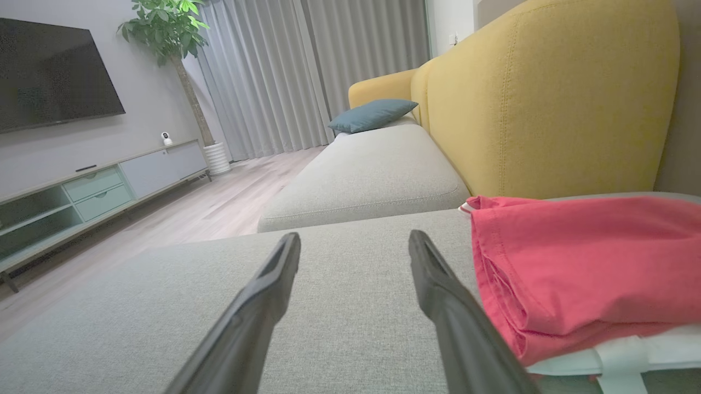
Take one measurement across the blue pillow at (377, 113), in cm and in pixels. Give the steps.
True size ~ 53.6 cm
Opposite edges: (334, 129), (412, 101)
Size in the image = sqrt((412 - 334)**2 + (129 - 101)**2) = 83 px
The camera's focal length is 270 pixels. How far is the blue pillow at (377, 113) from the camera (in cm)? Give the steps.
Distance = focal length * true size / size in the image = 270 * 53.6 / 83 = 174.4 cm
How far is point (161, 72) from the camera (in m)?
2.963
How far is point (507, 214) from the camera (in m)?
0.218
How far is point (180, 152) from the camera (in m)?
2.701
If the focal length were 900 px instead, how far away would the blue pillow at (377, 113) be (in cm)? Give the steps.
Distance = focal length * true size / size in the image = 900 * 53.6 / 83 = 581.2 cm
